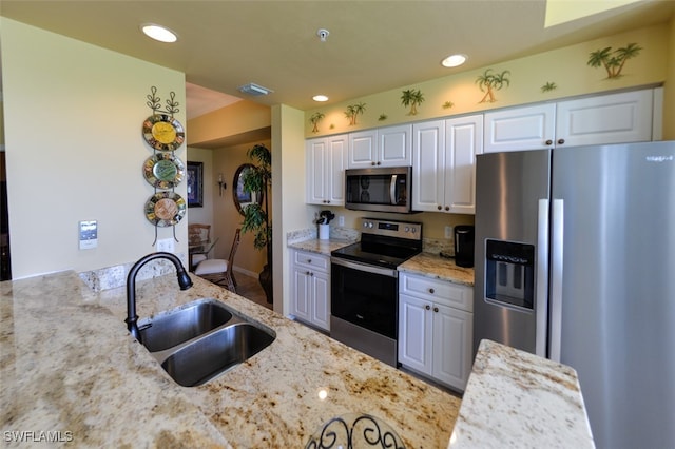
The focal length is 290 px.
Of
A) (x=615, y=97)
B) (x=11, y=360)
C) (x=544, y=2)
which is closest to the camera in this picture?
(x=11, y=360)

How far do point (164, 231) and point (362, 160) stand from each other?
1.81 metres

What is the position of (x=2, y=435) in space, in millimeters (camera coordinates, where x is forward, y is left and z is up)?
(530, 616, -389)

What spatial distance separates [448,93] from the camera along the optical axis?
2.28 meters

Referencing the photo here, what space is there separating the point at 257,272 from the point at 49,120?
3531mm

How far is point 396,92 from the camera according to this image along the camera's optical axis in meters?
2.55

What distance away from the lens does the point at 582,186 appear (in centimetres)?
144

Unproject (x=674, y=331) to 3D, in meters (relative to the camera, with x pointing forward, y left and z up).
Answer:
(1.30, -1.52, -0.48)

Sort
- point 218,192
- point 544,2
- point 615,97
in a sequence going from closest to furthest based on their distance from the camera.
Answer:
point 544,2, point 615,97, point 218,192

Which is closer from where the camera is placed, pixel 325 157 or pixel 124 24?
pixel 124 24

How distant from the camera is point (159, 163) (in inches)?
80.3

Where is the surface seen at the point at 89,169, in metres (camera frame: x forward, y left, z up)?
(1.78, 1.53, 0.34)

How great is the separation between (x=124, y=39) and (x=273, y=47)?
0.85m

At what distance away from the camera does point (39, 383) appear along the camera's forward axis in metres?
0.70

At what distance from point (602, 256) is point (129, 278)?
6.96 ft

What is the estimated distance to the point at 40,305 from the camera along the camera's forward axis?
1201 mm

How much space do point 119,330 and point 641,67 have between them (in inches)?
110

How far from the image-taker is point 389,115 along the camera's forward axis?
8.55 ft

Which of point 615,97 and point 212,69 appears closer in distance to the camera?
point 615,97

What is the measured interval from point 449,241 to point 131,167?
2577 mm

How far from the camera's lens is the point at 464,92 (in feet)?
7.24

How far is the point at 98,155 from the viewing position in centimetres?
181

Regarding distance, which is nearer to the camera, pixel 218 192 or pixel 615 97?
pixel 615 97
